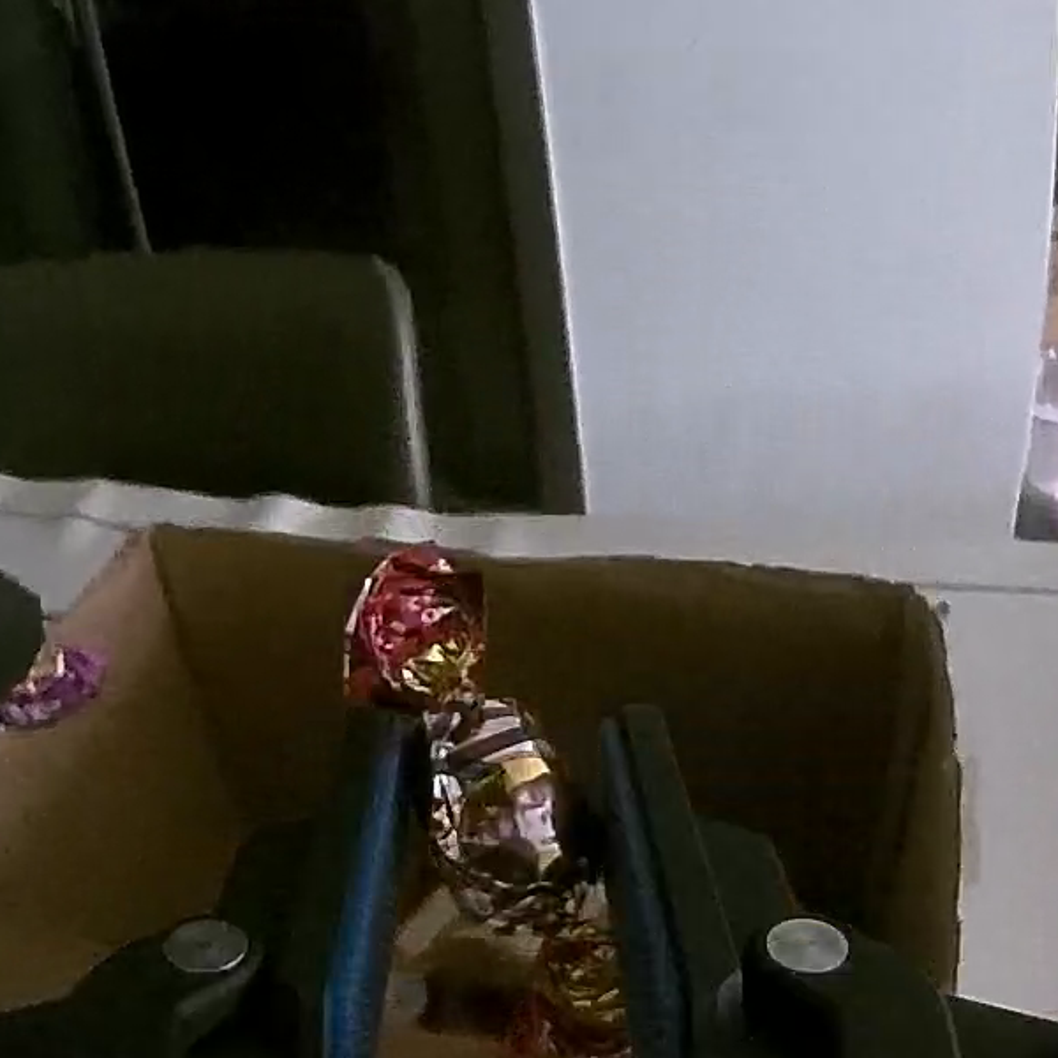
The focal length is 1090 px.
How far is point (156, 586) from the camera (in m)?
0.327
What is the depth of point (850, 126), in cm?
113.3
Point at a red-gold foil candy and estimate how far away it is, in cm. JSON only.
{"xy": [420, 612], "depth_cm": 12.6}
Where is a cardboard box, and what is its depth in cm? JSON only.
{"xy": [39, 850], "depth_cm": 26.5}
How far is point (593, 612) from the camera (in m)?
0.289
